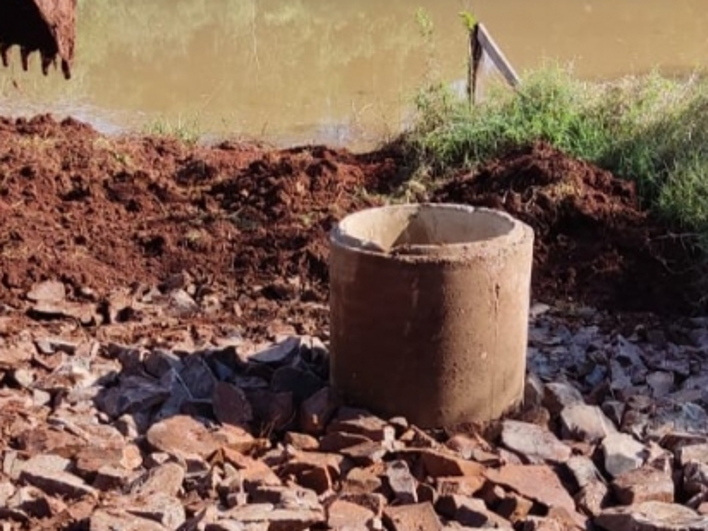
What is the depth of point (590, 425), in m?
4.066
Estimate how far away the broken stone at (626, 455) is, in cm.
379.5
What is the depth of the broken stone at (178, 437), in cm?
383.8
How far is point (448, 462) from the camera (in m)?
3.607
